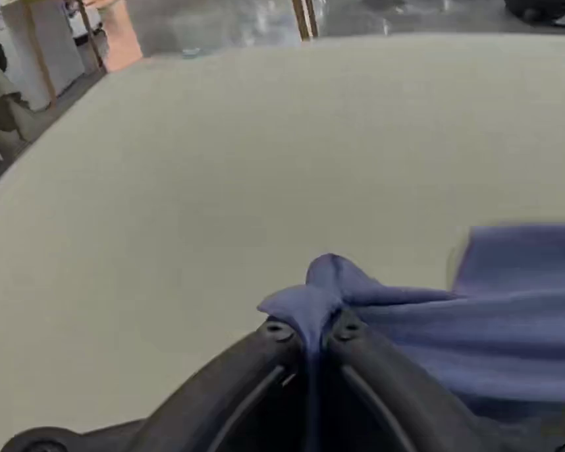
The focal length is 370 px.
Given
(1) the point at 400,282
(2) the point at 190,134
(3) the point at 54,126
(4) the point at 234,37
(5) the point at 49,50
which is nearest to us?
(1) the point at 400,282

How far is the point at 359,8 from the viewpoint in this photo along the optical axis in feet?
7.95

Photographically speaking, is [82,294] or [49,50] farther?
[49,50]

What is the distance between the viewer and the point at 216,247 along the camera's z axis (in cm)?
43.0

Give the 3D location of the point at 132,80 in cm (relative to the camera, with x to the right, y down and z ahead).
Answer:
(-38.9, -35.4, 85.6)

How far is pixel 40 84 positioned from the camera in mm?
1882

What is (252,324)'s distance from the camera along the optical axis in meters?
0.35

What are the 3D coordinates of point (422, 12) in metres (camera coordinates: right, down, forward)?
(0.966, -1.434, 2.150)

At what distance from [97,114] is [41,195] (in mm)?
269

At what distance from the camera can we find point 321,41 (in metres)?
0.82

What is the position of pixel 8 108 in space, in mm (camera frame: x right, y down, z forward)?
(-1289, -465, 1388)

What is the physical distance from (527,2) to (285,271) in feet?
7.72

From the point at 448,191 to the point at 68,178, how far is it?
0.60 meters

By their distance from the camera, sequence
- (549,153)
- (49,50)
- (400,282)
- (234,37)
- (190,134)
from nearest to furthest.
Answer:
1. (400,282)
2. (549,153)
3. (190,134)
4. (49,50)
5. (234,37)

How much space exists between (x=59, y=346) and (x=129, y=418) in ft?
0.42

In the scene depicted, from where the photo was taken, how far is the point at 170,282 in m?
0.41

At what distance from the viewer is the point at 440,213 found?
398 millimetres

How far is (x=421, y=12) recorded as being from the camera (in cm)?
215.1

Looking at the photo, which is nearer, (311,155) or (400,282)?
(400,282)

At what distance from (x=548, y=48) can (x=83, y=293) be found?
983 millimetres

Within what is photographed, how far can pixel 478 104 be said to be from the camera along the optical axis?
52.8cm

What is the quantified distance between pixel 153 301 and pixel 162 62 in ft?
2.44

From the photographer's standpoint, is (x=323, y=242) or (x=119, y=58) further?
(x=119, y=58)
